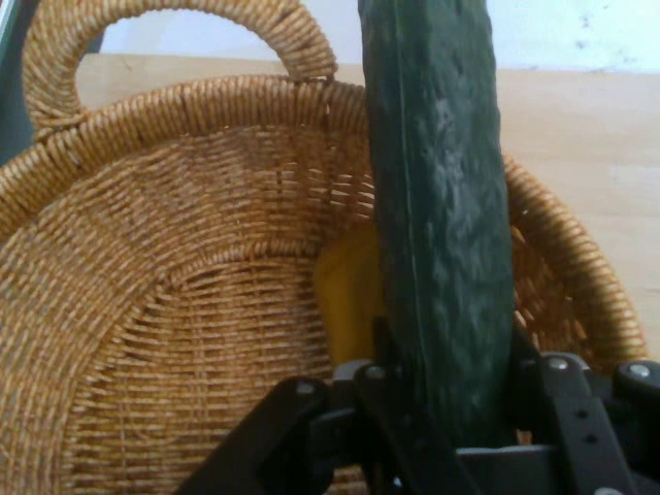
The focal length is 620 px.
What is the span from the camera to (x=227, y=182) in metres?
0.252

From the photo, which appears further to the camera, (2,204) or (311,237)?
(311,237)

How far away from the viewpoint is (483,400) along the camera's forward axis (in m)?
0.143

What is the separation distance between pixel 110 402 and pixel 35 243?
7.0 centimetres

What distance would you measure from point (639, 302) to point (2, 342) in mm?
251

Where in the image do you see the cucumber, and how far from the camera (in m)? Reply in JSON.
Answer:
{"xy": [438, 206], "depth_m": 0.141}

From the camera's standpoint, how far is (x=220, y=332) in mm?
258

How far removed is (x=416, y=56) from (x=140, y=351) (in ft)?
0.575

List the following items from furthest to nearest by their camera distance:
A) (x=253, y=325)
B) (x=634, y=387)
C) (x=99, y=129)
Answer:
(x=253, y=325), (x=99, y=129), (x=634, y=387)

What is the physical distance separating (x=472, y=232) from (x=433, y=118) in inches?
1.07

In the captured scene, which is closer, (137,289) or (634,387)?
(634,387)

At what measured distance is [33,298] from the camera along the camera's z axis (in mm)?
245

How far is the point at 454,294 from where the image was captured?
0.141 metres

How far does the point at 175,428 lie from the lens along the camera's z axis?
0.249m

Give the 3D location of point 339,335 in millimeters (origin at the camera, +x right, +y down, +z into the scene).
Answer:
(3, 31, 217)

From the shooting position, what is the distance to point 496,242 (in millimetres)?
144

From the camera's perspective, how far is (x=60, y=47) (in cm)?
20.2

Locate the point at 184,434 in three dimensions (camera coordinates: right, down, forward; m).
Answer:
(-0.058, 0.074, 0.248)
